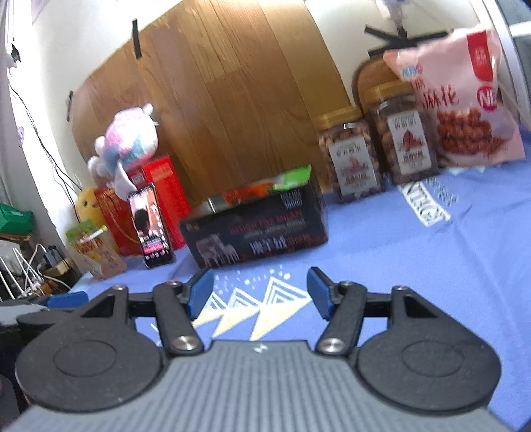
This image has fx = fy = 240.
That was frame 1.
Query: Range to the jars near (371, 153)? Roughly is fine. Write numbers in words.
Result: three hundred seventy-two millimetres
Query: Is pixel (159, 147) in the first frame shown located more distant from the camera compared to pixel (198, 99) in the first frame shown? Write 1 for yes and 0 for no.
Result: 1
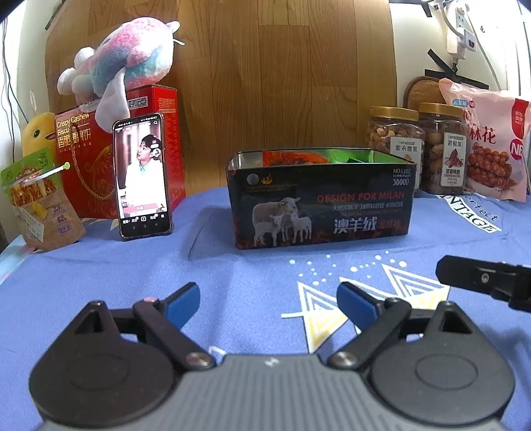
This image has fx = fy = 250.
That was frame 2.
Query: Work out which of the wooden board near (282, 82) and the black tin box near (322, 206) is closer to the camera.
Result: the black tin box
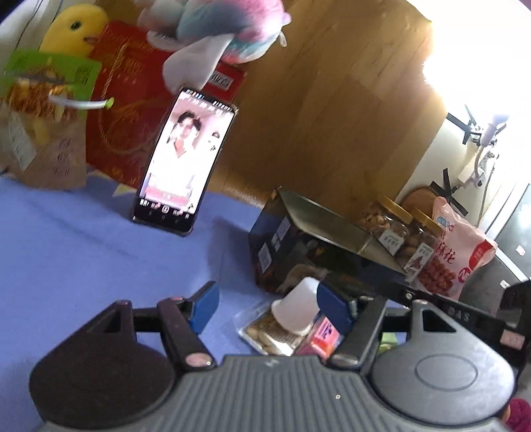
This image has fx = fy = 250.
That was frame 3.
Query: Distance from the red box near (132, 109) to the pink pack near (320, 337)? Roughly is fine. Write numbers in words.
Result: three hundred twenty-three millimetres
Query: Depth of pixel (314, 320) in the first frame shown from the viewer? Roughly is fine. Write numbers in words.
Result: one hundred ninety-nine millimetres
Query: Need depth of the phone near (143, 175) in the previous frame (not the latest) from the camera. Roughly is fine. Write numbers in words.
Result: two hundred eighty-one millimetres
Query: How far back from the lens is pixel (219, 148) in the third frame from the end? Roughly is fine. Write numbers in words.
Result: five hundred forty millimetres
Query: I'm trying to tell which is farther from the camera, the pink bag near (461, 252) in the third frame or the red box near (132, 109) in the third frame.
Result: the pink bag
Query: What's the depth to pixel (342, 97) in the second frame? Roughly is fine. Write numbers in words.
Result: three hundred ninety-eight millimetres
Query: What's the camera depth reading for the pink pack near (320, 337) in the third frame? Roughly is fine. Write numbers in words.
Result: one hundred ninety-six millimetres
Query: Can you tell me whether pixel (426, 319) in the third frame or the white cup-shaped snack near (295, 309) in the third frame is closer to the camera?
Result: pixel (426, 319) in the third frame
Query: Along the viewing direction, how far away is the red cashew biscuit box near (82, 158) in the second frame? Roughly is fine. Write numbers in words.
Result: two hundred ninety-eight millimetres
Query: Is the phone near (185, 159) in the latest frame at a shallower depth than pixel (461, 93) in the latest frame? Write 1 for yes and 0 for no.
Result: 1
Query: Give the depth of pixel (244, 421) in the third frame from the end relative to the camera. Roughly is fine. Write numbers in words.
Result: thirty-three millimetres
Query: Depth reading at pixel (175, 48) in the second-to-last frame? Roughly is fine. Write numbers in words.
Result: three hundred thirty-six millimetres
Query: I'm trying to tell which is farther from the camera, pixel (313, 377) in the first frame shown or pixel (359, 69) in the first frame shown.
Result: pixel (359, 69) in the first frame shown
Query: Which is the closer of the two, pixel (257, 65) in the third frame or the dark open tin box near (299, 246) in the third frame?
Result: the dark open tin box near (299, 246) in the third frame
